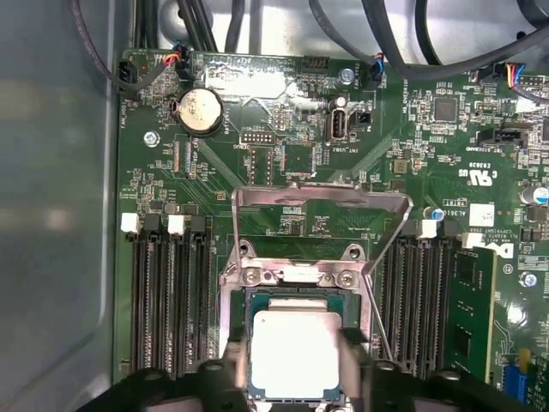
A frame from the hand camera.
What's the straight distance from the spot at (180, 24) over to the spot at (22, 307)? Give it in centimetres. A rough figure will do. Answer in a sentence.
The distance separating the spot at (180, 24) and the spot at (22, 307) is roughly 15cm.
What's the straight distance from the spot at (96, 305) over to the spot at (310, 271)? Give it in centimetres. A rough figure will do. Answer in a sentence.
The distance separating the spot at (96, 305) and the spot at (310, 271) is roughly 10cm.
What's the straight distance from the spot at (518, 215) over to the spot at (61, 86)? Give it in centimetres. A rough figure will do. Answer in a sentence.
The distance separating the spot at (518, 215) and the spot at (61, 86) is roughly 22cm.
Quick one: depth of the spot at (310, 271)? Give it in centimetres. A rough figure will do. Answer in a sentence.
The camera depth at the spot at (310, 271) is 17cm.
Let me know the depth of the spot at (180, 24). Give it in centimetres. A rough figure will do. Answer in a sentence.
The spot at (180, 24) appears at a camera distance of 18cm.
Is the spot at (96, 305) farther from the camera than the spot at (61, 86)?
Yes.
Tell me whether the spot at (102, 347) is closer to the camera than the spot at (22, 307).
No.
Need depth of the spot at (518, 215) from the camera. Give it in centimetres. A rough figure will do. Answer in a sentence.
The distance from the camera to the spot at (518, 215) is 18cm.
